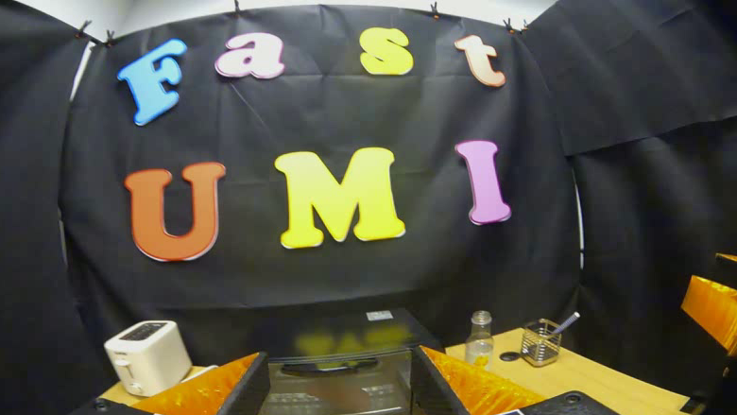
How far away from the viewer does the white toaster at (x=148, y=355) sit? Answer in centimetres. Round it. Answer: 42 centimetres from the camera.
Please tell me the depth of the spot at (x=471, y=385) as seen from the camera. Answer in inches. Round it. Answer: Roughly 4 inches.
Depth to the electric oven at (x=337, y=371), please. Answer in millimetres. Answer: 385 millimetres.
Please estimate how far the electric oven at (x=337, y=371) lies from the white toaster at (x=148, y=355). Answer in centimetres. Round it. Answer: Estimated: 40 centimetres.
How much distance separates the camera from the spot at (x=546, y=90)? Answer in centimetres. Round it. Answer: Roughly 101 centimetres from the viewpoint.
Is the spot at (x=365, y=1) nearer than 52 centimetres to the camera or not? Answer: no
